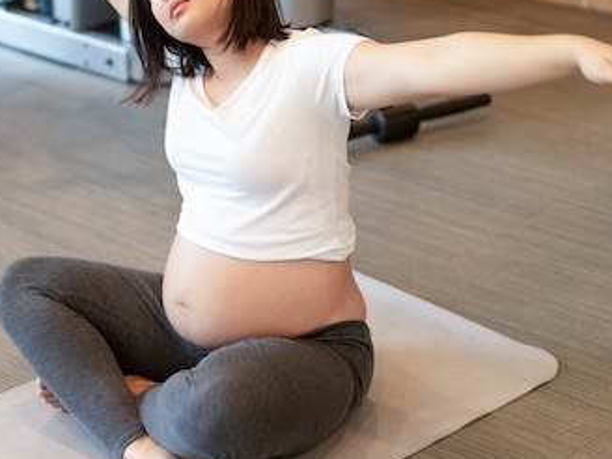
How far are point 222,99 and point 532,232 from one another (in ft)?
3.15

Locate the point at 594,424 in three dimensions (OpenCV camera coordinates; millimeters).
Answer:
(405, 274, 2179)

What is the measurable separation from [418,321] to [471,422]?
0.29 m

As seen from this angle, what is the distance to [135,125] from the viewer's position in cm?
330

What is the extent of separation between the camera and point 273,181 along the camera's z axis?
1954 millimetres

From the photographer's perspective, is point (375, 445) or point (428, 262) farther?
point (428, 262)

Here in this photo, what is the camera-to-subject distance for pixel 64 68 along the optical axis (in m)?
3.65

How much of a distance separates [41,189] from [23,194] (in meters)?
0.04

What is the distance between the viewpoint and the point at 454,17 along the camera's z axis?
12.9 ft

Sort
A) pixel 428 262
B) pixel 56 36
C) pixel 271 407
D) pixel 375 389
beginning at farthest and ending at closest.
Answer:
pixel 56 36, pixel 428 262, pixel 375 389, pixel 271 407

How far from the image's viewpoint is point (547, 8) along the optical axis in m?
3.99

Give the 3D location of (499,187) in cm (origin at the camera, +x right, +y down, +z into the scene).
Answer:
(37, -8, 296)

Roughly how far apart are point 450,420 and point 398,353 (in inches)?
7.7

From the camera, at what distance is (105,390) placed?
205 centimetres

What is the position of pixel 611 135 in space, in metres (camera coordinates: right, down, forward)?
(0.63, -0.19, 3.19)

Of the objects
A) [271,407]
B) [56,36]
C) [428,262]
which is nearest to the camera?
[271,407]

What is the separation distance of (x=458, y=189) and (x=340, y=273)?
0.93m

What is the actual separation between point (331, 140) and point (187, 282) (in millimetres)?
288

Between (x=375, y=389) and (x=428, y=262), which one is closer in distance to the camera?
(x=375, y=389)

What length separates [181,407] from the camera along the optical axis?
1.92 meters

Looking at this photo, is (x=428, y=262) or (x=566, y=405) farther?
(x=428, y=262)

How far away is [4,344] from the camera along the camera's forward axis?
240 cm

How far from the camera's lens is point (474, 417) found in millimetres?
2184
